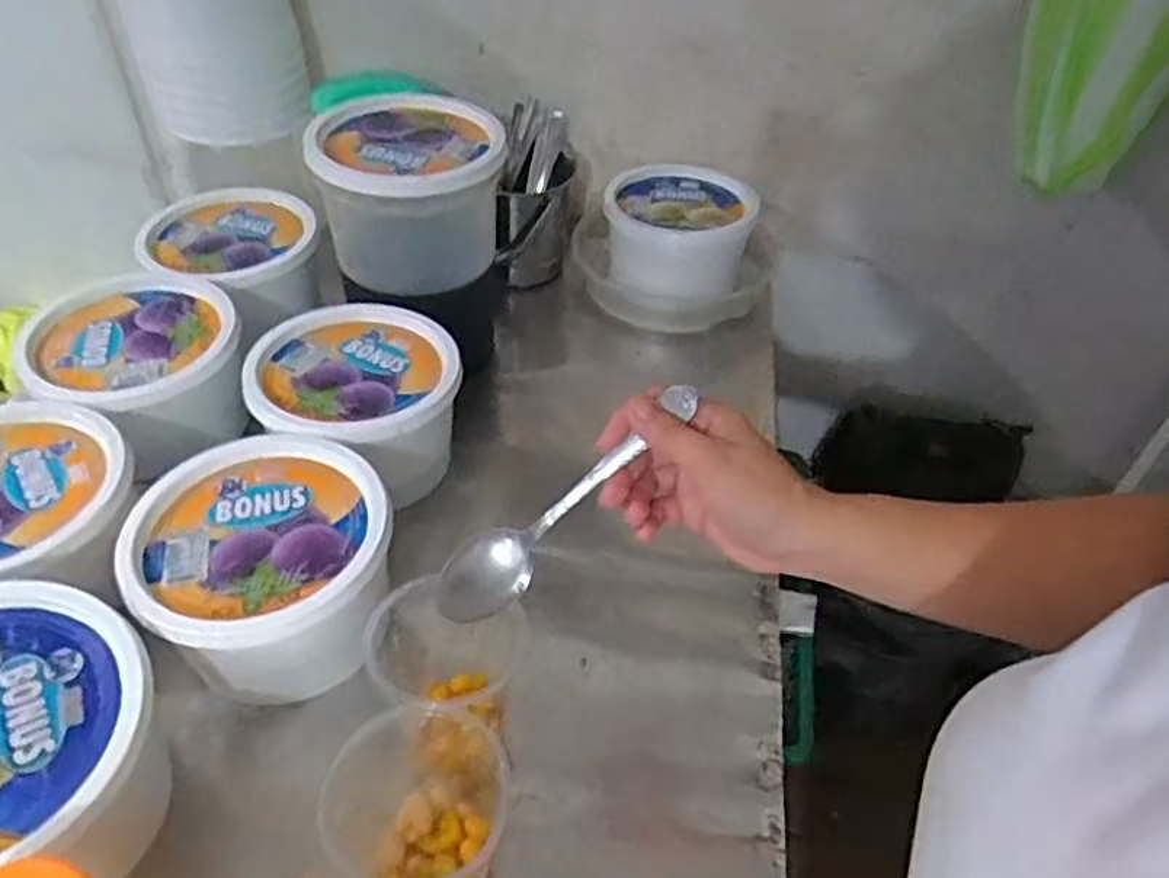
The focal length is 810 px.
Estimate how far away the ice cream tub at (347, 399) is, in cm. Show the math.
Opposite edges: (240, 380), (462, 380)
Real size ≈ 19.2 cm
Size in pixels = 462 - 240 = 222 px
Distance = focal length · real size / size in pixels = 810 · 19.2 / 222 = 70.1 cm
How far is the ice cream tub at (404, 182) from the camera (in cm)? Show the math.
Opposite edges: (302, 157), (505, 157)
Real size ≈ 19.0 cm
Size in pixels = 505 - 302 = 203 px
Distance = focal length · real size / size in pixels = 810 · 19.0 / 203 = 75.8 cm
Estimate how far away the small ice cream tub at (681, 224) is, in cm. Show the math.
Opposite edges: (602, 211), (760, 211)
Real size ≈ 18.8 cm
Size in pixels = 760 - 602 = 158 px
Distance = focal length · real size / size in pixels = 810 · 18.8 / 158 = 96.4 cm
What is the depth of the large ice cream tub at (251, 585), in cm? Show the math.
Opposite edges: (112, 567), (387, 567)
Real size ≈ 19.4 cm
Size in pixels = 387 - 112 = 275 px
Distance = focal length · real size / size in pixels = 810 · 19.4 / 275 = 57.1 cm
